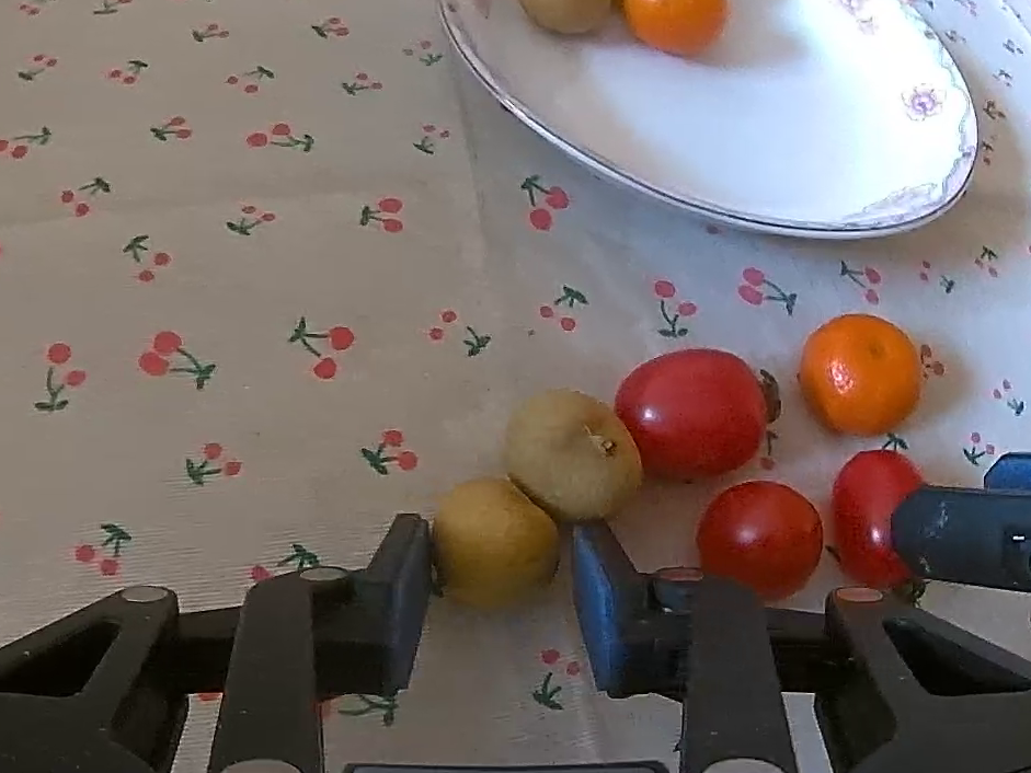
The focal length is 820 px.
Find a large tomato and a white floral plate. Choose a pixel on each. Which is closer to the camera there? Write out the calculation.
Large tomato: at (695, 412), depth: about 18.0 cm
White floral plate: at (828, 115), depth: about 26.7 cm
Compare the depths: 18.0 < 26.7
Closer to the camera: large tomato
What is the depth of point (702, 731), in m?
0.068
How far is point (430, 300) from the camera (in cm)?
21.0
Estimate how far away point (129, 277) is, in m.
0.196
